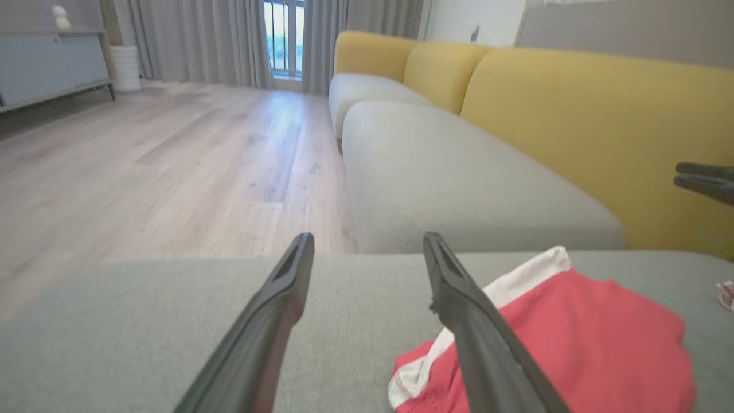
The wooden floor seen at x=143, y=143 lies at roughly 146.8 cm from the camera.
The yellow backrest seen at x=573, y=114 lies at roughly 82.7 cm from the camera.
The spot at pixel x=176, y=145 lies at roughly 150.3 cm from the camera.
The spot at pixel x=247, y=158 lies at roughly 148.0 cm from the camera.
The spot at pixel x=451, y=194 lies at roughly 57.7 cm from the camera.
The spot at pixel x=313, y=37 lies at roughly 300.7 cm from the camera.
